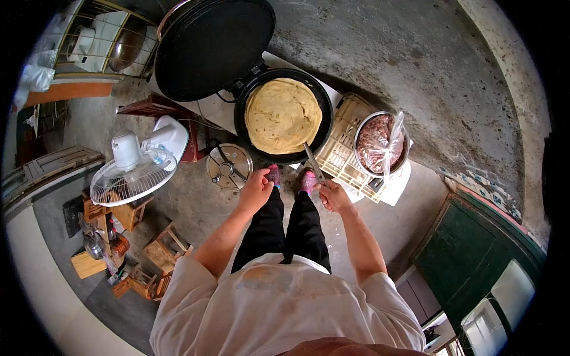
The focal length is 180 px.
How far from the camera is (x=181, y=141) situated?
810 millimetres

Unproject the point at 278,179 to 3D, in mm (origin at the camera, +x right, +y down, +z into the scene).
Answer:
(-3, 6, 1146)

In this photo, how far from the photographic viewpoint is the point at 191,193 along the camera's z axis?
4.112ft

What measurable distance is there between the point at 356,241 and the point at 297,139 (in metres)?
0.345

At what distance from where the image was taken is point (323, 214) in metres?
1.332

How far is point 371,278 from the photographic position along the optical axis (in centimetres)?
30.7

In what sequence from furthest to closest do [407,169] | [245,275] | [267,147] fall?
1. [407,169]
2. [267,147]
3. [245,275]

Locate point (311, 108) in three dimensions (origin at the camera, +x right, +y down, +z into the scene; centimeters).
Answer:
(10.2, -22.1, 53.3)

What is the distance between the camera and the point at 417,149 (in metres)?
0.714

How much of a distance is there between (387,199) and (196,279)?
3.111ft

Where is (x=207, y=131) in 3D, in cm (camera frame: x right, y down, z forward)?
(-43.5, -28.9, 102.9)

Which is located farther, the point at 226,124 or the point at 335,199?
the point at 226,124

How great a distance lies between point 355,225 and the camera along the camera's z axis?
44.6 cm

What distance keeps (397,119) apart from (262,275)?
57.4cm

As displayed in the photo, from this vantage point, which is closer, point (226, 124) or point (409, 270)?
point (226, 124)

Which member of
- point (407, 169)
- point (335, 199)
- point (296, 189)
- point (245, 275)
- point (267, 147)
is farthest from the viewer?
point (296, 189)

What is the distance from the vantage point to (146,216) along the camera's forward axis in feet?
4.276

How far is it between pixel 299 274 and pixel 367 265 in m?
0.184

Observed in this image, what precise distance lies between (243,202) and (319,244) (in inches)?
16.97

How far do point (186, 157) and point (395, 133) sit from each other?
970mm

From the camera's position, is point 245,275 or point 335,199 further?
point 335,199

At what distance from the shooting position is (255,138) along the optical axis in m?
0.584

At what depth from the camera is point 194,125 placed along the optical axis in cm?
83.2
